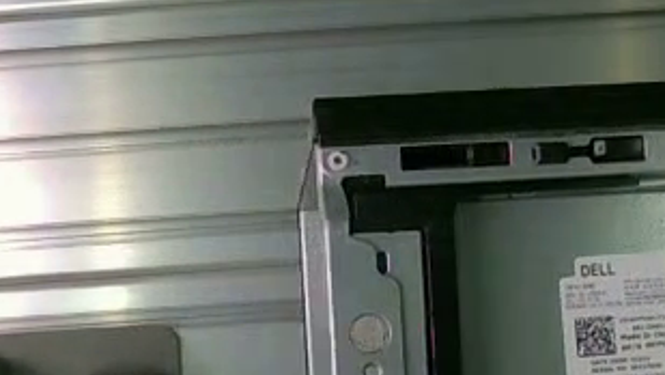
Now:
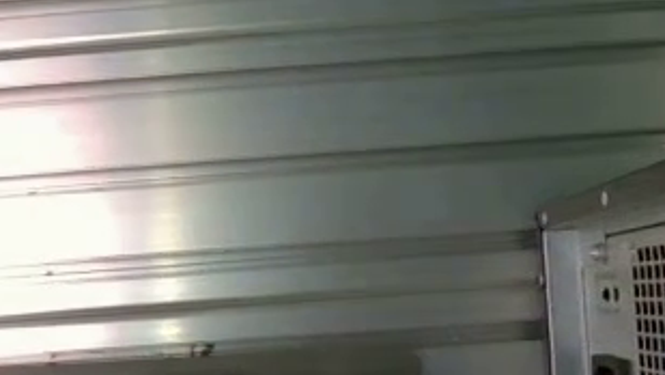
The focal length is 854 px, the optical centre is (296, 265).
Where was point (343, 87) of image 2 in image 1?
[108, 67]
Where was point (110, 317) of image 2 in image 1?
out of view
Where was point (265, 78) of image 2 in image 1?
[31, 58]
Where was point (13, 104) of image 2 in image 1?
out of view
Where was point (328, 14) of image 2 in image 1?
out of view
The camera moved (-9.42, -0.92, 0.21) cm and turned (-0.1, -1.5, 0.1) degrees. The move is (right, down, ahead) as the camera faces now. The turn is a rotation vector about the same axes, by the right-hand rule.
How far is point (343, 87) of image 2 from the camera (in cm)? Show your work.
Match in image 1: (108, 67)
Lens distortion: small
Without the rotation = (108, 67) rotated by (0.1, 1.5, -0.1) degrees = (131, 67)
Parallax in x = 131 - 343 = -212 px
Pixels from centre = 131 - 296 = -165 px
Depth = (focal length · move right - pixels from centre · move ahead) / parallax = (854 · (-9.42) - (-165) · 0.21) / (-212) = (-8044.68 - (-34.65)) / (-212) = -8010.03 / (-212) = 37.8 cm
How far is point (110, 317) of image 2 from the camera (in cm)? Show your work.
Match in image 1: out of view, so can't triangulate
Estimated depth ≈ 37.6 cm
